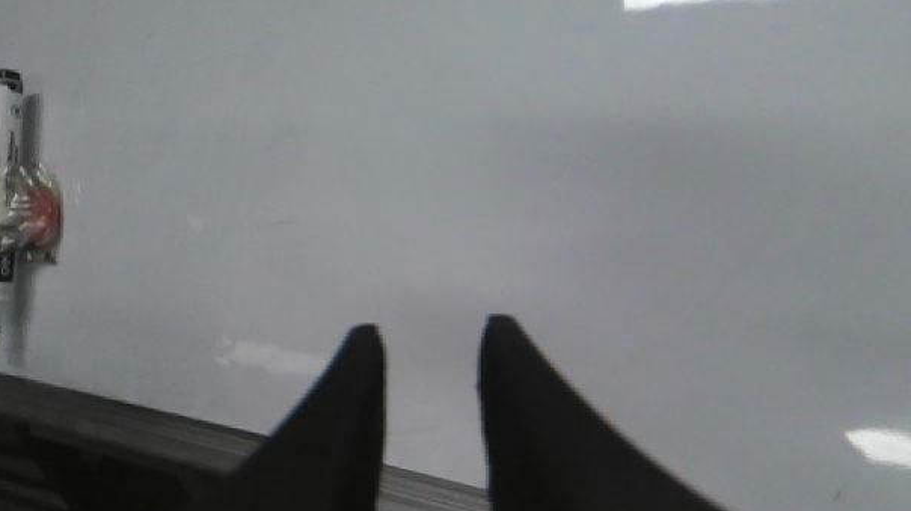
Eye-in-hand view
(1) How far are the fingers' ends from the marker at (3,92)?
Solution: 35.3 cm
